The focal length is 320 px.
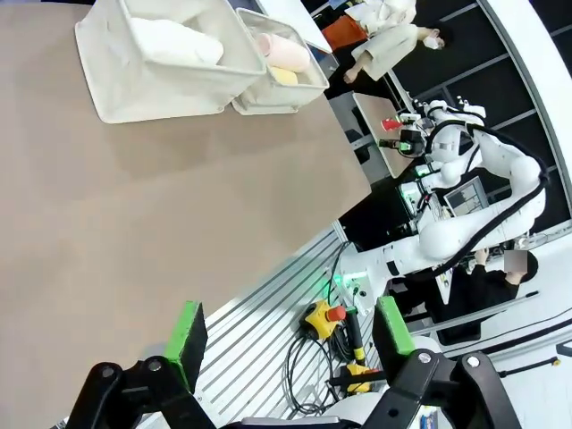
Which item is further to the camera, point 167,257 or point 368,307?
point 368,307

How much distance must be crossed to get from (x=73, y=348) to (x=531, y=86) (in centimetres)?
442.1

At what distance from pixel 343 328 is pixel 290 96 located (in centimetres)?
65.3

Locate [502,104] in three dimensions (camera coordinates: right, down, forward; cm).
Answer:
(270.8, -144.0, 322.0)

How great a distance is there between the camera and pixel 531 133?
312.2cm

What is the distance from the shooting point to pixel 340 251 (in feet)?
3.573

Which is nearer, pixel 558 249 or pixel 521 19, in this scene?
pixel 521 19

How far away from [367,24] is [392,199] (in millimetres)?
1654

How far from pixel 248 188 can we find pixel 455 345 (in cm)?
248.5

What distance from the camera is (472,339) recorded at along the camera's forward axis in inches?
86.07

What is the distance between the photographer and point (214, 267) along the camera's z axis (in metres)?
0.479

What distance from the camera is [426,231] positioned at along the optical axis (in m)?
0.852

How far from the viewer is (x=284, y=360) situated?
2.345ft

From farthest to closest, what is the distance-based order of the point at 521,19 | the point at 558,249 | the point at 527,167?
the point at 558,249
the point at 521,19
the point at 527,167

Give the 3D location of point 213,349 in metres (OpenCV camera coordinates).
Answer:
(-0.139, 0.249, 0.582)

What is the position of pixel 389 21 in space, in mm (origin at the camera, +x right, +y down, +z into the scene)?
(913, -1735, 2377)

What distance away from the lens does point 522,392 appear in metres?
1.794

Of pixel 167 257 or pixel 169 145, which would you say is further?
pixel 169 145

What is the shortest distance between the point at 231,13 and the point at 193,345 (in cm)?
62.8

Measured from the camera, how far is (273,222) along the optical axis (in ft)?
2.053

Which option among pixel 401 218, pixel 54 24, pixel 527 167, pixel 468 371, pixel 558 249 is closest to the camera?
pixel 468 371

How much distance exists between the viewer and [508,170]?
806 mm

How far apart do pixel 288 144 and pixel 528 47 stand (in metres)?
3.836
